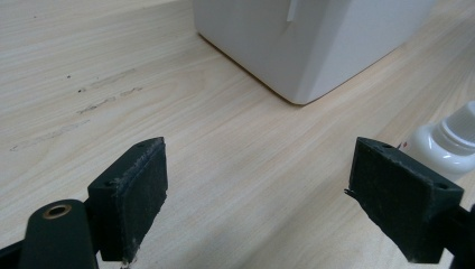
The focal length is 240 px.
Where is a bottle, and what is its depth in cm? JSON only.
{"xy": [448, 139], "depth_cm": 11.4}
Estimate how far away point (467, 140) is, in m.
0.110
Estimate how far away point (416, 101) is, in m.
0.229
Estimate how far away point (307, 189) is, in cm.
15.9
